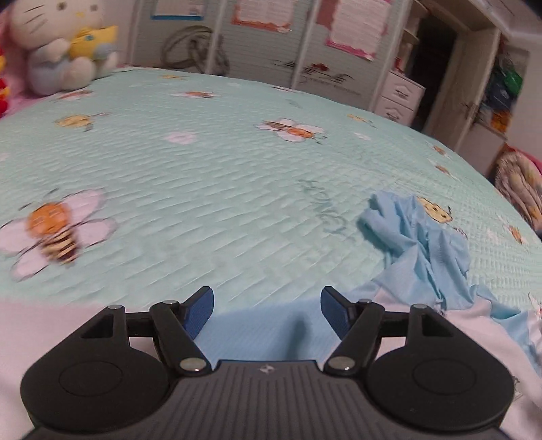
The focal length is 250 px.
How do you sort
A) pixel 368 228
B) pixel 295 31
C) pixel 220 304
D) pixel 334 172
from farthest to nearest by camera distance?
1. pixel 295 31
2. pixel 334 172
3. pixel 368 228
4. pixel 220 304

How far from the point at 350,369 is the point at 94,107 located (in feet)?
2.114

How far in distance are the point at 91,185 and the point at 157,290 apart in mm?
168

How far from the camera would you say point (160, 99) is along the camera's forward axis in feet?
1.727

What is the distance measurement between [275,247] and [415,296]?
0.147 meters

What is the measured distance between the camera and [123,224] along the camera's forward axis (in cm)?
20.4

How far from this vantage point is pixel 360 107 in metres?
1.772

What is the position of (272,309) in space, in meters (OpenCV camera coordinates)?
(0.004, 0.058, 0.175)

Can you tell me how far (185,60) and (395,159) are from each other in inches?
69.02

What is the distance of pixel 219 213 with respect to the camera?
24.7 centimetres

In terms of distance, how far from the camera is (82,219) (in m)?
0.193

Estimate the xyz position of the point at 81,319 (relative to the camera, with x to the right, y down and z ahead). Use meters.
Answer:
(-0.125, 0.061, 0.128)

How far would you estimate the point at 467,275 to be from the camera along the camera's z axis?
0.871ft

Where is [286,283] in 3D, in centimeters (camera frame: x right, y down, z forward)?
(1.5, 4.4, 19.7)

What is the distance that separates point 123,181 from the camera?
0.824ft

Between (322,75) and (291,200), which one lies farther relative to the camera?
(322,75)

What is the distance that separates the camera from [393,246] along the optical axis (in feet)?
0.837

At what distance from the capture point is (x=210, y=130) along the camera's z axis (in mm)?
416

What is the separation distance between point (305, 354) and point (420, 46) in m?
4.659

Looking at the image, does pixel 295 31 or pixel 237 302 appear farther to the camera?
pixel 295 31

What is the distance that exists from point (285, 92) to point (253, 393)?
978 millimetres

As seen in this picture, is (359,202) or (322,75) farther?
(322,75)

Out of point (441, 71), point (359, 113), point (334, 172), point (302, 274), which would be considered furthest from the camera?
point (441, 71)
